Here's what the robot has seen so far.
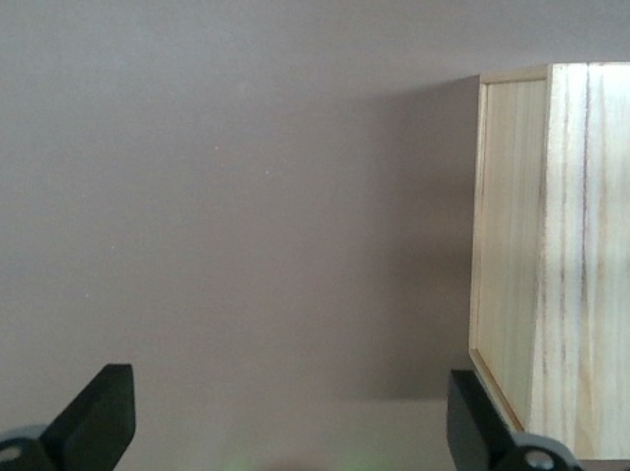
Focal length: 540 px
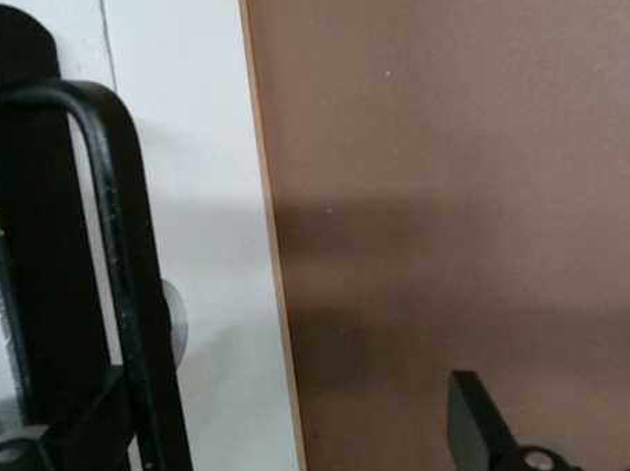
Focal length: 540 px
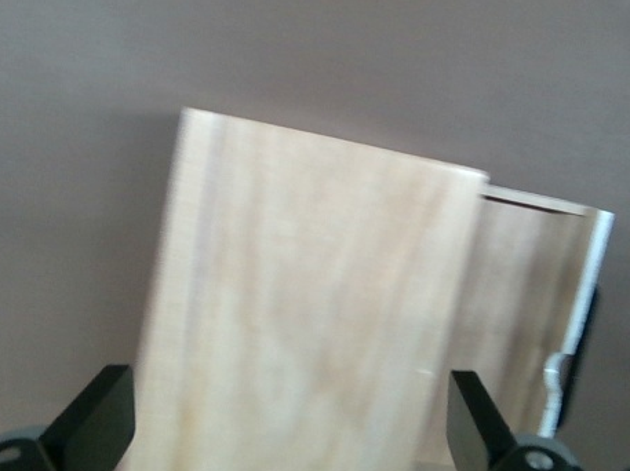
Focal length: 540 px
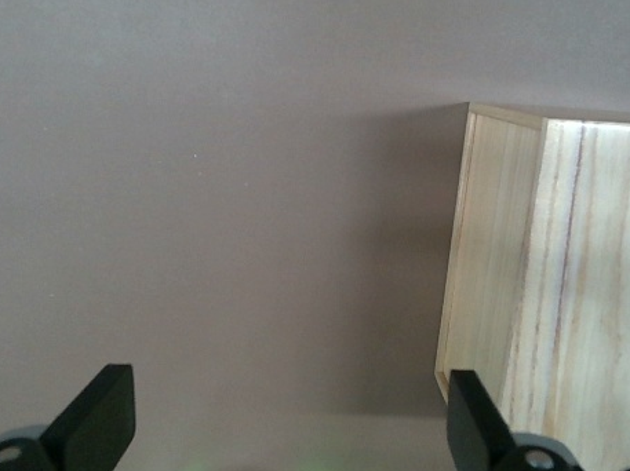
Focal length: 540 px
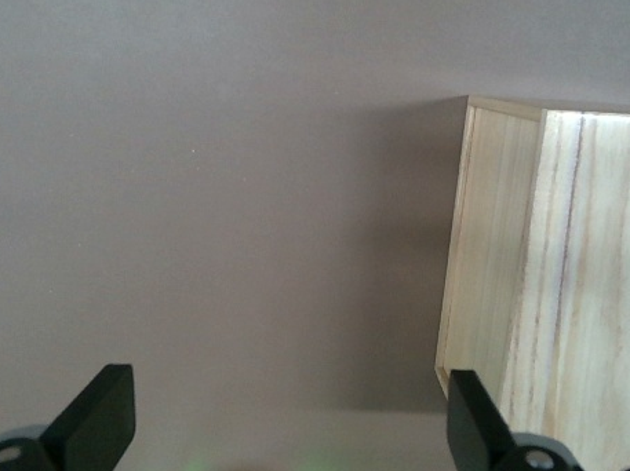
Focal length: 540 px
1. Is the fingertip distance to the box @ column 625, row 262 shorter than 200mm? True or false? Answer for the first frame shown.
false
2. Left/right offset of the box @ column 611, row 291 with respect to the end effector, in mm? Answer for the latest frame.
That's 243mm to the right.
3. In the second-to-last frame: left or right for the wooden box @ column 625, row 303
Right, no doubt.
